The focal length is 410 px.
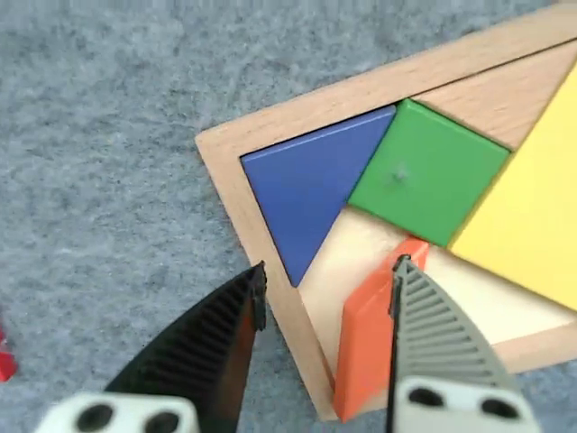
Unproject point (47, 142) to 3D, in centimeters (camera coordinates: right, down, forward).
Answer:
(-7.5, -2.3, 12.8)

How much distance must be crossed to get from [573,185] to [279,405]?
13.3cm

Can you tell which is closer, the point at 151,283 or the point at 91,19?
the point at 91,19

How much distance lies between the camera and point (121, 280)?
14.7 centimetres

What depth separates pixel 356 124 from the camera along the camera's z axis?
11.5cm

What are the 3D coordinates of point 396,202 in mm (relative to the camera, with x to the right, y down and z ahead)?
(33, -5, 123)

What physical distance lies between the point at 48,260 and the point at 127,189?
4.1cm

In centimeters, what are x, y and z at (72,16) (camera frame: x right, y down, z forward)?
(-6.0, -5.6, 11.4)

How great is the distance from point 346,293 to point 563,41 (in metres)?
0.098

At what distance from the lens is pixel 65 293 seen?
149 millimetres

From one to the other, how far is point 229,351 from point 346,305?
0.053 meters

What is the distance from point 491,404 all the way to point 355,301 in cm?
6.3

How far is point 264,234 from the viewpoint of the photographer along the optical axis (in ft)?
0.424

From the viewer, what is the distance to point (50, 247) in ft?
0.465

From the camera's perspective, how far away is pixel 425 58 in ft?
0.357

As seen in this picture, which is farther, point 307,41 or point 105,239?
point 105,239

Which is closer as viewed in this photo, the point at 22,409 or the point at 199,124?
the point at 199,124

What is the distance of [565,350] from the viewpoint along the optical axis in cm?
14.6

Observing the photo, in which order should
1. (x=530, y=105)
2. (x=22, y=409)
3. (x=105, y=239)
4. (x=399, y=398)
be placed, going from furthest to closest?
(x=22, y=409), (x=105, y=239), (x=530, y=105), (x=399, y=398)

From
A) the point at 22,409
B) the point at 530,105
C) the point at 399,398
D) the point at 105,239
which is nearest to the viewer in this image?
the point at 399,398

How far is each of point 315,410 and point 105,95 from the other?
0.466 feet

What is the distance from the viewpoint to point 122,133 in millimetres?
127

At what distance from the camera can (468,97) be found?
112 mm
